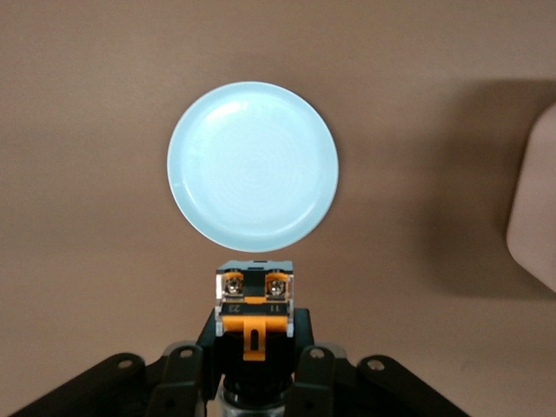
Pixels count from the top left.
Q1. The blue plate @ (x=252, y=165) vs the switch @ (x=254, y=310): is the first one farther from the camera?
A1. Yep

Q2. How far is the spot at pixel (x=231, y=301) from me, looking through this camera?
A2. I'd say 13.8cm.

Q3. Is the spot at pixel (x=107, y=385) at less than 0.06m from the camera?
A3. Nope

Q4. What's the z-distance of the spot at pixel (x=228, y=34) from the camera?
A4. Somewhere near 34.6cm.

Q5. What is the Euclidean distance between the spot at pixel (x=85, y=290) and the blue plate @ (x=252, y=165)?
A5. I get 27.6cm.

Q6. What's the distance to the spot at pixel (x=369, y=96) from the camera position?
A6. Maybe 36.0cm.

